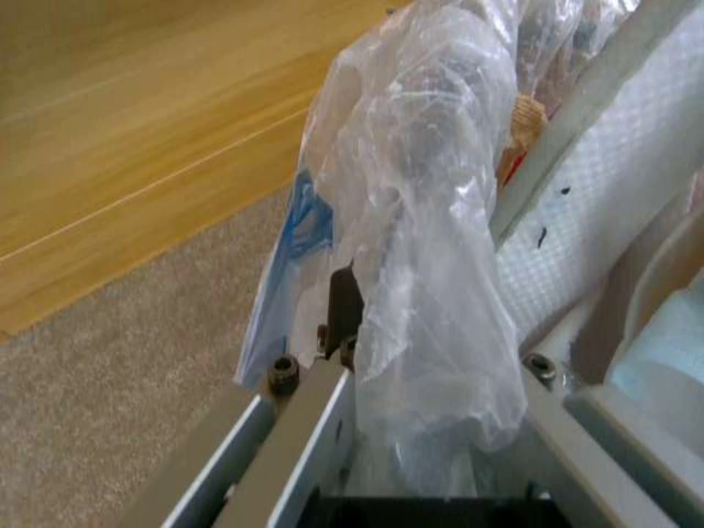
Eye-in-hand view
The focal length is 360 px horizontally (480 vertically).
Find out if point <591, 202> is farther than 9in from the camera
no
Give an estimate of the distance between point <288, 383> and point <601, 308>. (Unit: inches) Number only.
4.9
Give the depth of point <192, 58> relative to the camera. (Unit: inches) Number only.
16.4
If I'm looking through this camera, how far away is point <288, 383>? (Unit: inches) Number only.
3.8
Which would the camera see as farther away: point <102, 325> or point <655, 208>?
point <102, 325>
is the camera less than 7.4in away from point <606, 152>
yes
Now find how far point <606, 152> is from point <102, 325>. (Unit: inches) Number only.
17.6
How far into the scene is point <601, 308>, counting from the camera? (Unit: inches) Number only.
5.6
